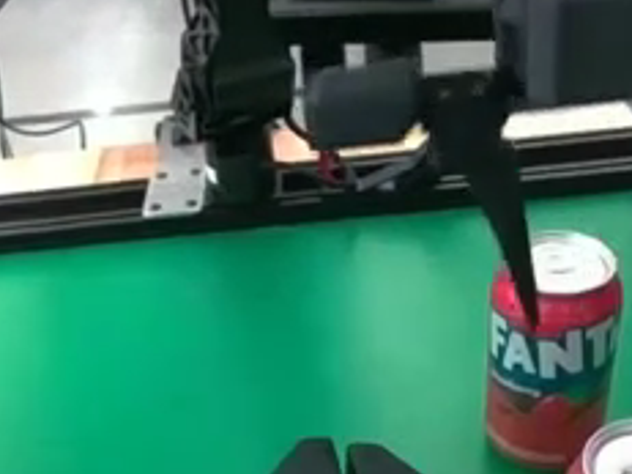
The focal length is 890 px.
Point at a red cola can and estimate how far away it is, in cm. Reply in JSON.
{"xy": [554, 357], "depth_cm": 44.1}
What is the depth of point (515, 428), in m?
0.483
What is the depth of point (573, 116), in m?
0.804
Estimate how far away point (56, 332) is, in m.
0.651
